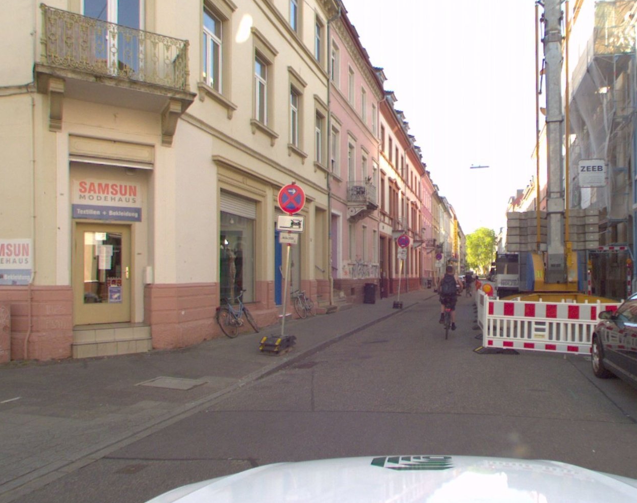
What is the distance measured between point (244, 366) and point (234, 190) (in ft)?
17.0

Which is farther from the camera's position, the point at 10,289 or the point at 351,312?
the point at 351,312

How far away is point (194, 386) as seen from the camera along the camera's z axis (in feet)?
24.5

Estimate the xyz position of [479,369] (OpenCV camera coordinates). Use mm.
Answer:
(2631, 1894, 7619)

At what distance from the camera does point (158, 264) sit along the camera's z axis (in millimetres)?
10192

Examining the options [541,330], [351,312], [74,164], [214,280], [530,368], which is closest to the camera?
[530,368]

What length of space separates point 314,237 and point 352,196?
6.17 metres

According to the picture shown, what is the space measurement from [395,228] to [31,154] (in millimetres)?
26902

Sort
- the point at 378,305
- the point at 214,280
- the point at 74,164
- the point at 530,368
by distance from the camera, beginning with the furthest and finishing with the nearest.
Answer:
the point at 378,305
the point at 214,280
the point at 74,164
the point at 530,368

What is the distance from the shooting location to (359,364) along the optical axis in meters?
8.71

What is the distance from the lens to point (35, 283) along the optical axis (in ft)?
30.9

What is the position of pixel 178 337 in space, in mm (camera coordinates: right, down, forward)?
(-2624, 1667, 10194)

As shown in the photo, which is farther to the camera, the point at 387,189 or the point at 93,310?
the point at 387,189

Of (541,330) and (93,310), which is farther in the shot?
(541,330)

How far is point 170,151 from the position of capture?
10274mm

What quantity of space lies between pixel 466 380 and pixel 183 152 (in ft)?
23.3

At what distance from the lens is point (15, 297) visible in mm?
9475

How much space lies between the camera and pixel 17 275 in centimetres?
958

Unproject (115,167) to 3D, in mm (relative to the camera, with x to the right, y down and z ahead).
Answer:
(-3890, -1618, 10738)

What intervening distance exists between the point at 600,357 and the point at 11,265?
389 inches

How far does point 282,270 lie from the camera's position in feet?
51.9

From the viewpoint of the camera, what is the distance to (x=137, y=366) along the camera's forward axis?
869 centimetres

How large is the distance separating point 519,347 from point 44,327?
9377 millimetres
